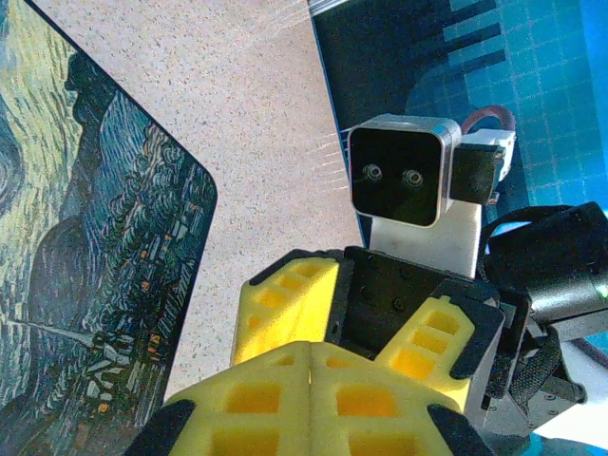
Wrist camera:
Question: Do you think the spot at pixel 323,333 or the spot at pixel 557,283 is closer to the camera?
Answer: spot at pixel 323,333

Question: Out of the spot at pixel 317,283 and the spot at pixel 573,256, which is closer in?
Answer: spot at pixel 317,283

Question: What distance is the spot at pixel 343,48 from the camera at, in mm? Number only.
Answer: 715

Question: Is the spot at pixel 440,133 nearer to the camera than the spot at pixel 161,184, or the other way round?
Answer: spot at pixel 440,133

